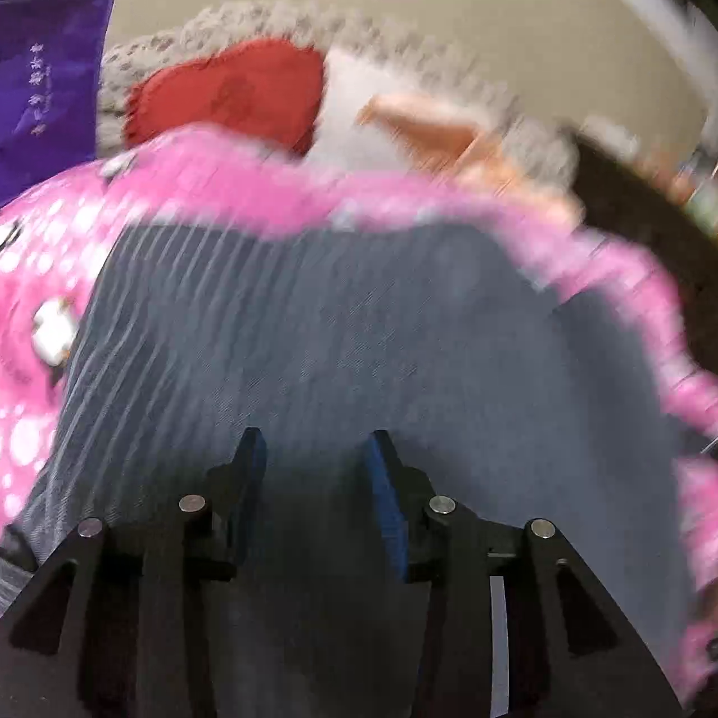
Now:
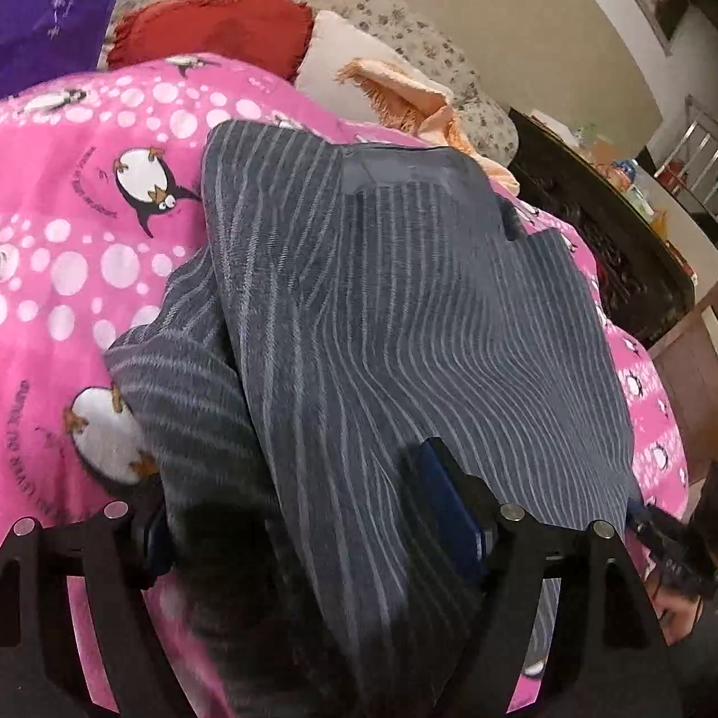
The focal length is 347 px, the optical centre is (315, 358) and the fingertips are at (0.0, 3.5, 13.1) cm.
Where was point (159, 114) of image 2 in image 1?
[72, 252]
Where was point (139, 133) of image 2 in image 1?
[53, 281]
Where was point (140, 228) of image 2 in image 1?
[45, 398]
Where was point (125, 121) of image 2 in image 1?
[44, 265]
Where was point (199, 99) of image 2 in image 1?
[114, 223]
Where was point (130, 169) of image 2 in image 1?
[44, 326]
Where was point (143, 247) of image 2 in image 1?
[43, 421]
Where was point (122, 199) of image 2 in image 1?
[35, 363]
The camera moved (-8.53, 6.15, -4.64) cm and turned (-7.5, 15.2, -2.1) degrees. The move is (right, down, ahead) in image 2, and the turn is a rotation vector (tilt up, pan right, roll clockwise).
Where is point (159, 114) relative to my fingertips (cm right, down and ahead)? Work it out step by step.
In image 1: (72, 252)
Lens distortion: too large to triangulate
Depth by eye ≈ 15.9 cm
Right of the camera ≈ -9.6 cm
Down from the camera ≈ -15.1 cm
Offset = (right, down, depth) − fingertips = (-9.6, -15.1, 15.9) − (0.0, 3.5, 13.1) = (-9.6, -18.6, 2.8) cm
Between the fingers? no
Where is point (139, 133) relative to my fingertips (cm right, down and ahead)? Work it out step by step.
In image 1: (53, 281)
Lens distortion: too large to triangulate
Depth by eye ≈ 15.2 cm
Right of the camera ≈ -10.3 cm
Down from the camera ≈ -13.1 cm
Offset = (right, down, depth) − fingertips = (-10.3, -13.1, 15.2) − (0.0, 3.5, 13.1) = (-10.3, -16.6, 2.1) cm
Between the fingers? no
